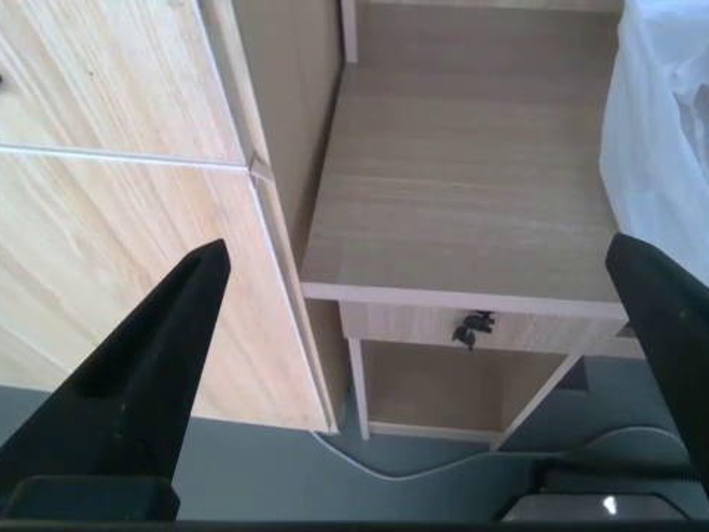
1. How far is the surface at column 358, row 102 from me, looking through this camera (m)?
Approximately 0.594 m
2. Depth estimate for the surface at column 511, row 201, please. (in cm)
Approximately 50.2 cm
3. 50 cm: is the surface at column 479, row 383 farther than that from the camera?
Yep
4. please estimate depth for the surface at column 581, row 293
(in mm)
Approximately 438 mm
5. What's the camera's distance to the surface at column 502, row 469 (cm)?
Approximately 103.4 cm
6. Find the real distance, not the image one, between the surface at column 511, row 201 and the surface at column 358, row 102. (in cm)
Approximately 22.4 cm
